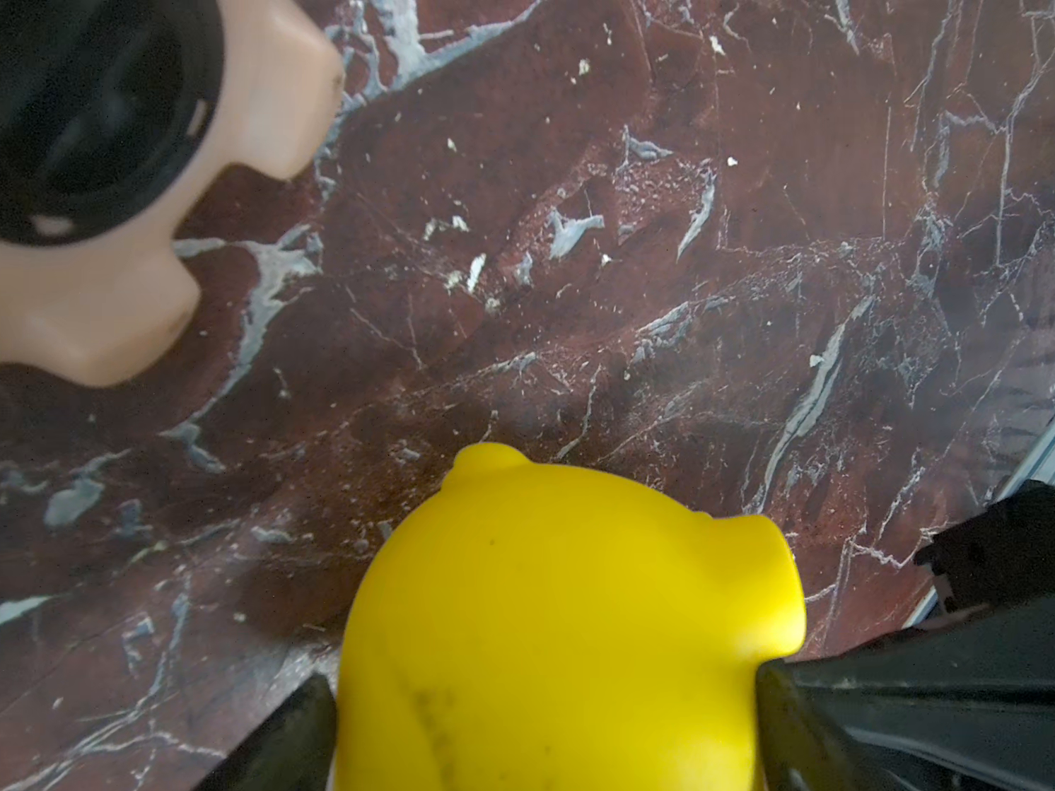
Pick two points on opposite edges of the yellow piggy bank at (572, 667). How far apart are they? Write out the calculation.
Physical span ≈ 7.8 cm
Edge pixels: (344, 636), (754, 693)
Span in pixels = √((754 - 344)² + (693 - 636)²) = 414 px
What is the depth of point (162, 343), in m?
0.10
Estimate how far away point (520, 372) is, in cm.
16.6
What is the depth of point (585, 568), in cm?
8.9
